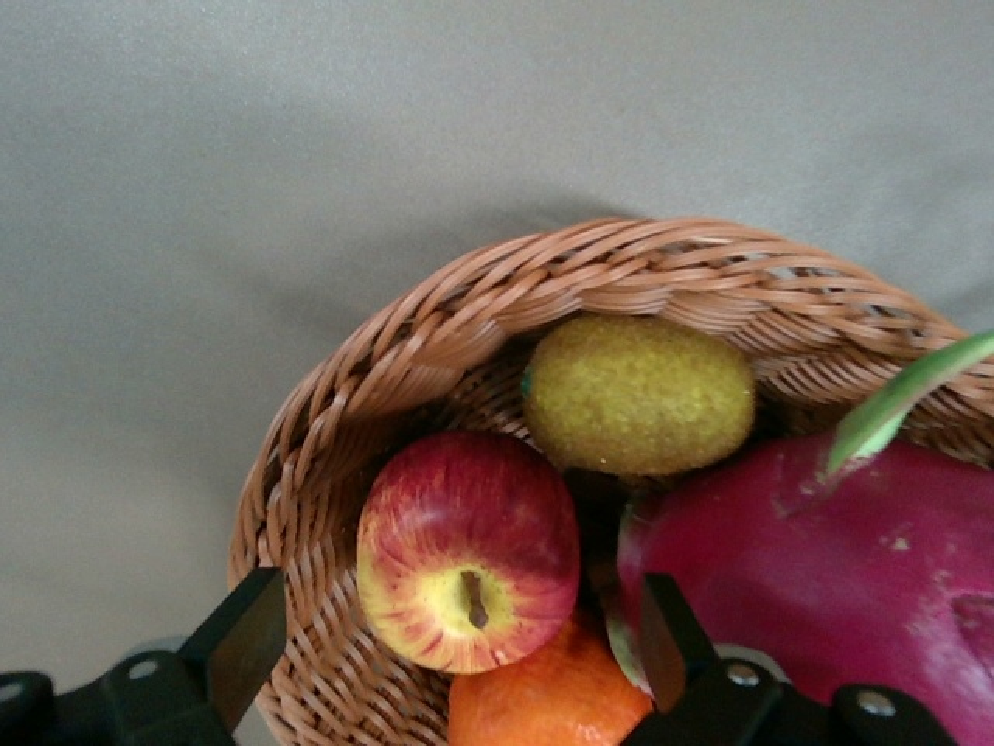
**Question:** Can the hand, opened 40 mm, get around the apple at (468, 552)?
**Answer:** No.

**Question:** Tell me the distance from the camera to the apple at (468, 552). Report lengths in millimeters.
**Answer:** The camera sees the apple at (468, 552) at a depth of 162 mm.

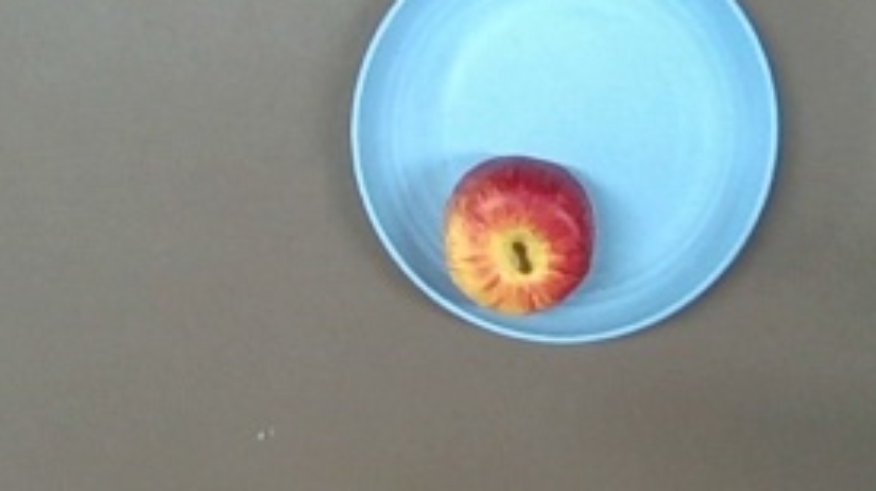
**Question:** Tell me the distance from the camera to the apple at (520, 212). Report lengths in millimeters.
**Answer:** The camera sees the apple at (520, 212) at a depth of 545 mm.

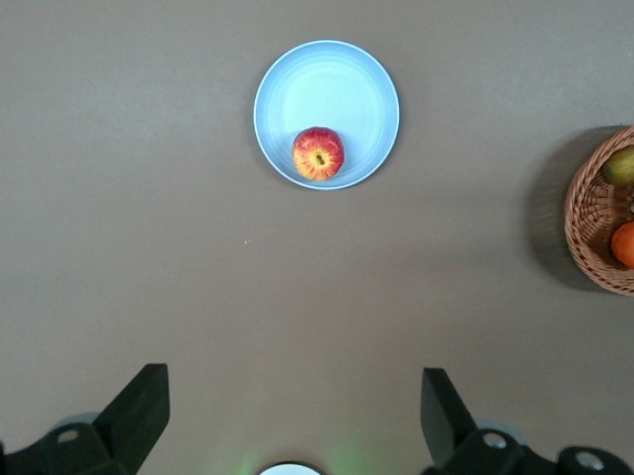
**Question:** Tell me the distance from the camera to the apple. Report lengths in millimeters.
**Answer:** The camera sees the apple at a depth of 555 mm.

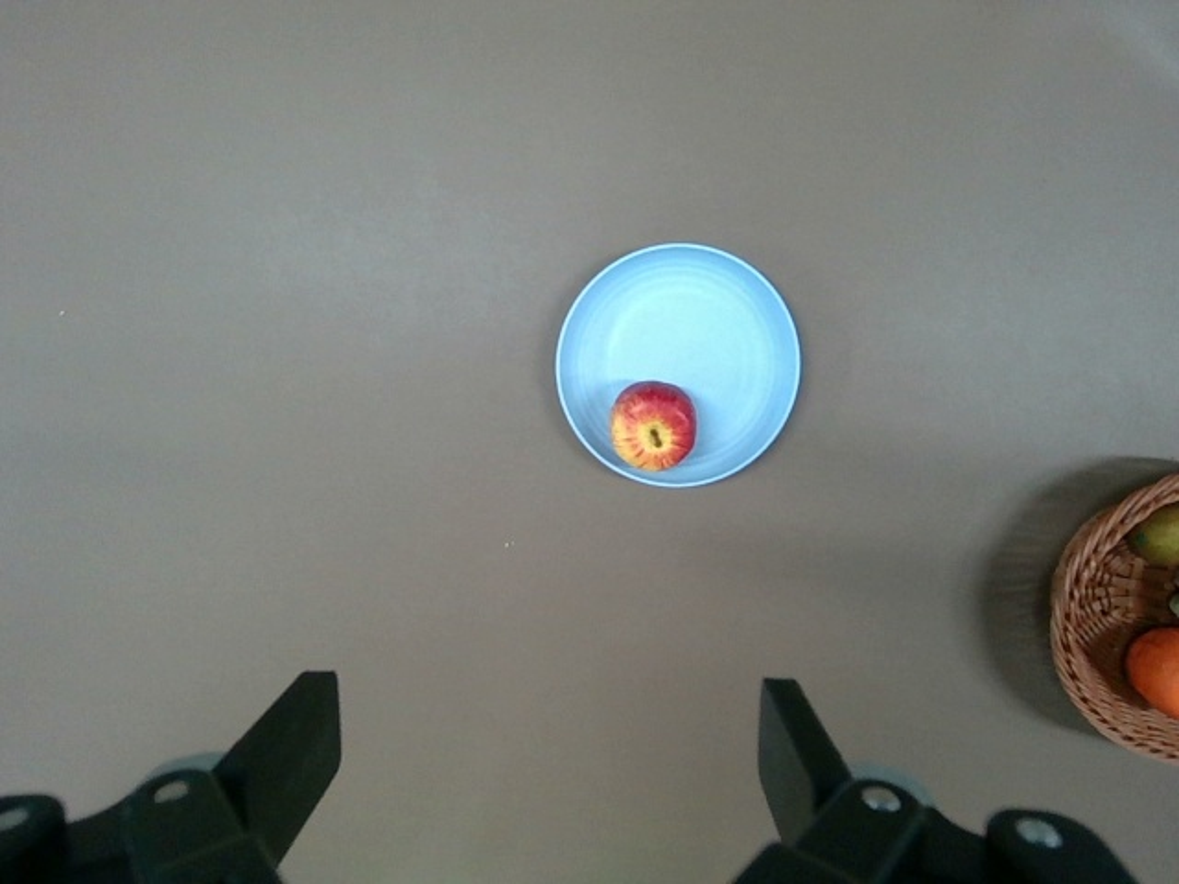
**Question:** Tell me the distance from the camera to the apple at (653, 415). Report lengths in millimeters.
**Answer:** The camera sees the apple at (653, 415) at a depth of 552 mm.

